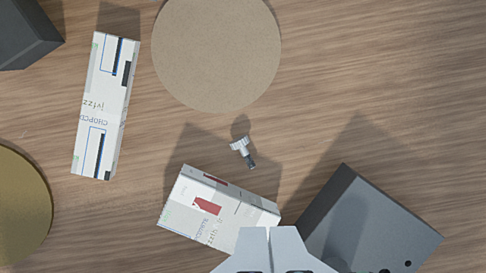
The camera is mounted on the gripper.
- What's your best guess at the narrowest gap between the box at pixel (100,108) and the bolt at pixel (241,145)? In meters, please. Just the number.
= 0.076
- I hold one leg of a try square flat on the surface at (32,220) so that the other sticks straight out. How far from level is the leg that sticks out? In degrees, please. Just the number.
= 90
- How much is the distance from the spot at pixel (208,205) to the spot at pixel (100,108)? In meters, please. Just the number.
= 0.098
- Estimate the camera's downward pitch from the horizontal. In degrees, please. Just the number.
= 78
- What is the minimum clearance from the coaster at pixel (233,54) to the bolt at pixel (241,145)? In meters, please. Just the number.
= 0.019
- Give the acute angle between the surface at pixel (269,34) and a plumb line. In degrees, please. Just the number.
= 90
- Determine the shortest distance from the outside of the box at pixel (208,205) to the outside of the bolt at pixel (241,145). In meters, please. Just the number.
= 0.018
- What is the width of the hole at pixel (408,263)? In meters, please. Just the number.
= 0.005
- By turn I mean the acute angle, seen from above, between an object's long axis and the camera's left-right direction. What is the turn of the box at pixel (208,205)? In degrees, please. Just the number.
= 25
